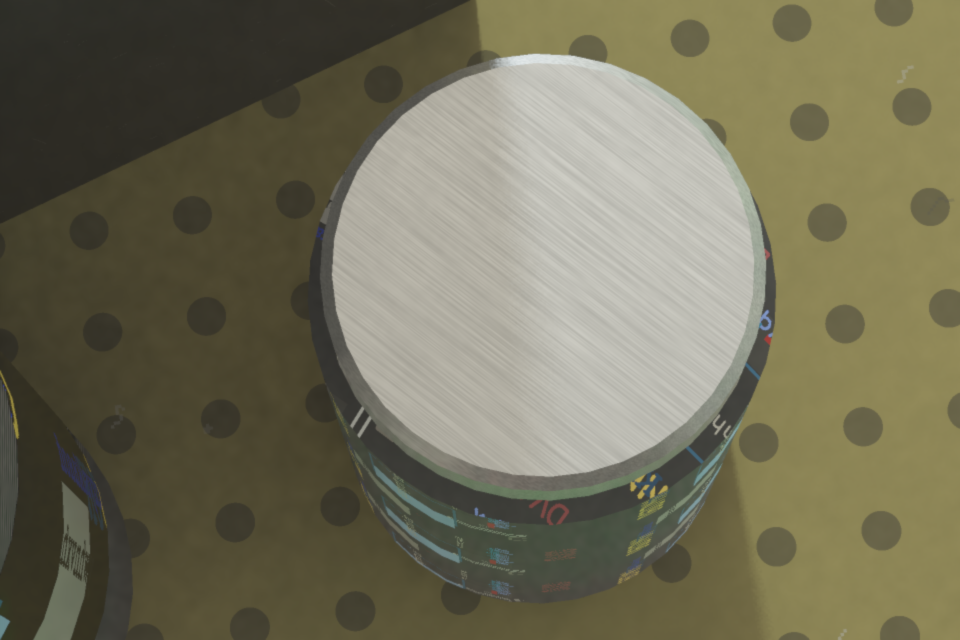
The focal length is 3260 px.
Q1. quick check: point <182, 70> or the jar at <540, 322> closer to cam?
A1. the jar at <540, 322>

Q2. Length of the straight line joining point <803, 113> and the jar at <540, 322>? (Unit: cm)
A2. 17.8 centimeters

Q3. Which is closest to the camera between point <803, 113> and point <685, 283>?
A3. point <685, 283>

